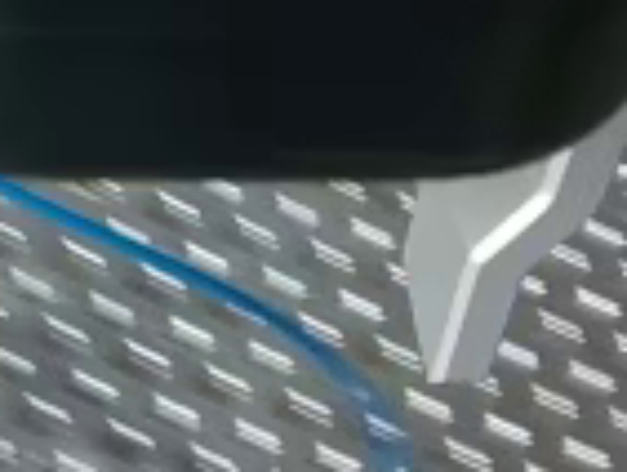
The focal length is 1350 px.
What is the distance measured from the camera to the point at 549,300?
36.2cm

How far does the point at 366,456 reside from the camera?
33.1cm

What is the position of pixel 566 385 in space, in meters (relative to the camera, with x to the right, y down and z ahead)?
(0.063, 0.038, 0.355)

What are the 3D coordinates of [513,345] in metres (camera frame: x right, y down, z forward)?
(0.050, 0.028, 0.354)

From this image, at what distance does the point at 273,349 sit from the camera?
0.333 meters

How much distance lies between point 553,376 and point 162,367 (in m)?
0.101

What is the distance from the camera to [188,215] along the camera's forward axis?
1.113ft

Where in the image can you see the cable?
(202, 287)

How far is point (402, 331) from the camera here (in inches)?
13.65

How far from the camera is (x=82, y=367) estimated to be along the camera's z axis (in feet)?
1.038

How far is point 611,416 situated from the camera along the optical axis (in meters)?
0.355

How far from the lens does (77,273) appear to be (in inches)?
12.77
